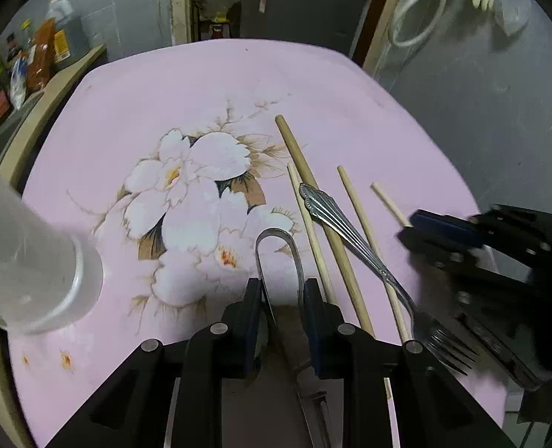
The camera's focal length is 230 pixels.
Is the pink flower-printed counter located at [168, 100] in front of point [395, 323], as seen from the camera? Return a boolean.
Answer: false
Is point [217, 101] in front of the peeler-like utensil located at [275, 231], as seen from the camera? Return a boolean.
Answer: false
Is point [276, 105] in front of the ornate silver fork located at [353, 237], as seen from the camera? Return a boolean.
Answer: false
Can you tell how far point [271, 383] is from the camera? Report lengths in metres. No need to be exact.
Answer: 0.10 metres
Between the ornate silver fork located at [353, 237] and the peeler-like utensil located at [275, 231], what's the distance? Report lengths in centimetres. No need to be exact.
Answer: 5 centimetres
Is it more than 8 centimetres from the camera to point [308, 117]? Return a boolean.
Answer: true
